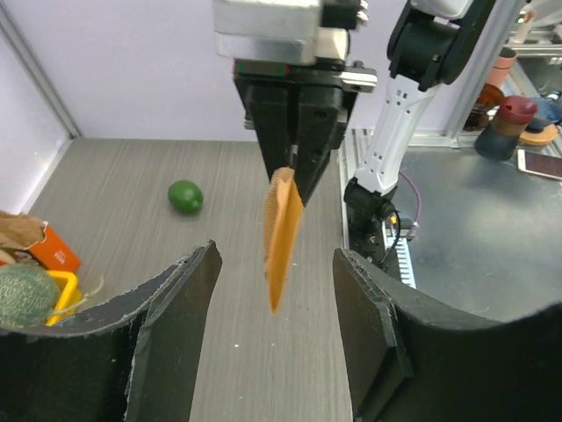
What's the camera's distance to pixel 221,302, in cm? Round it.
63 cm
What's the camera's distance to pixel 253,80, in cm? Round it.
18 cm
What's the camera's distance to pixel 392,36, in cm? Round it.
45 cm
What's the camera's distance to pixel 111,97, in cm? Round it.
86 cm
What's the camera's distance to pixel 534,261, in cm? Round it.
67 cm
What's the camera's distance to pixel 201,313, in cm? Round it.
13 cm
